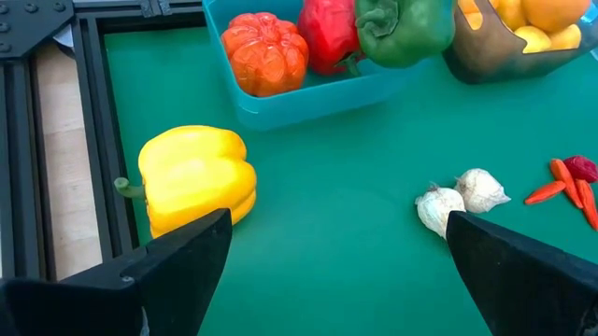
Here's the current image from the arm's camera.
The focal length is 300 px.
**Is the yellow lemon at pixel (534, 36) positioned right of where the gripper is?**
Yes

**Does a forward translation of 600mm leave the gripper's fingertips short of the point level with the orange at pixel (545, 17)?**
No

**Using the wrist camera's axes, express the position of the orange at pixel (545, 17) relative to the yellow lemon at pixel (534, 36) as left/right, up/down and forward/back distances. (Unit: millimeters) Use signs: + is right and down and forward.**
10, -22, -3

